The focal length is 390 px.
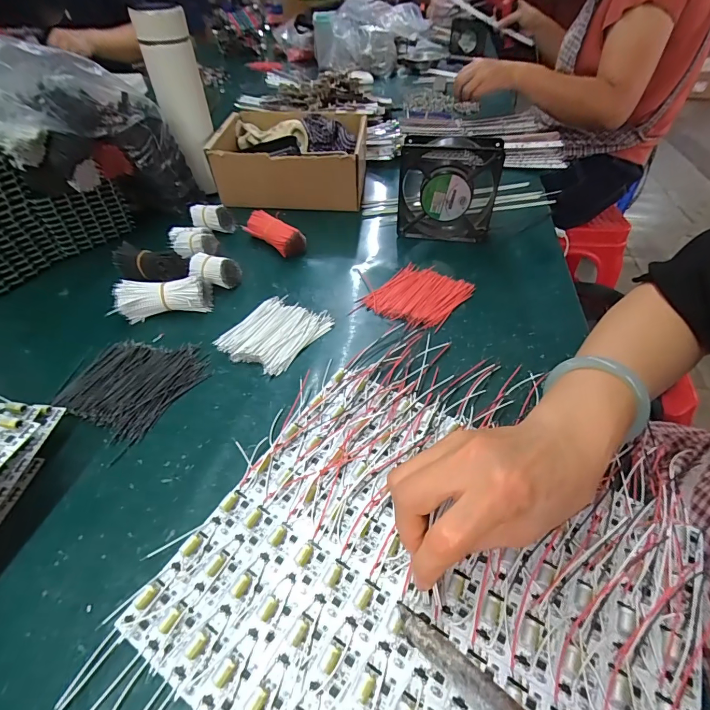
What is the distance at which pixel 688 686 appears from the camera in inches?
8.17

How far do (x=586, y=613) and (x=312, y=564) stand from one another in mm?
165

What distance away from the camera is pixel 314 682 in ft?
0.691

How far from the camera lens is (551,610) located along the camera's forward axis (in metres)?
0.231

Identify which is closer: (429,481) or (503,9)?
(429,481)

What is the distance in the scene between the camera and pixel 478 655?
21.8 centimetres

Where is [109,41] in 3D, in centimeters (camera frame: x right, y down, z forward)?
(-71.9, -91.7, 114.0)

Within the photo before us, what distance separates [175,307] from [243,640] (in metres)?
0.323

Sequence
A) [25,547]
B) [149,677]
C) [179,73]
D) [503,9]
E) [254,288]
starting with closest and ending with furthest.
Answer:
[149,677]
[25,547]
[254,288]
[179,73]
[503,9]

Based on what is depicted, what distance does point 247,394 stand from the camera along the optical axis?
13.96 inches

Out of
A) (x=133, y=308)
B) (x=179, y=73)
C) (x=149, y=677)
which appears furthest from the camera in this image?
(x=179, y=73)

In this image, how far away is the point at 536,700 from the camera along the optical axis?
0.667 ft

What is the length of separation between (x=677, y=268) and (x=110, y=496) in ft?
1.564

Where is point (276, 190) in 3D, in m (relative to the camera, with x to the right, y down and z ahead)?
(-0.119, -0.250, 0.593)

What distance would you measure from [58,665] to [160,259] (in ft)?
1.120

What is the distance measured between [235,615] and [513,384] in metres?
0.274

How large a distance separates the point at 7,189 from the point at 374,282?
1.376ft

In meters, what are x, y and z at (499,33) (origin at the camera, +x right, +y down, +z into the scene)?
(0.378, -0.843, 1.023)

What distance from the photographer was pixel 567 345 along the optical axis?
381mm

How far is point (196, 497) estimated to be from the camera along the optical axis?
0.287m

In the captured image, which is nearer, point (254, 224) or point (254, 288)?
point (254, 288)

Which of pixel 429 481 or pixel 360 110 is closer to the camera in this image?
pixel 429 481

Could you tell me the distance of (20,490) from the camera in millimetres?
291
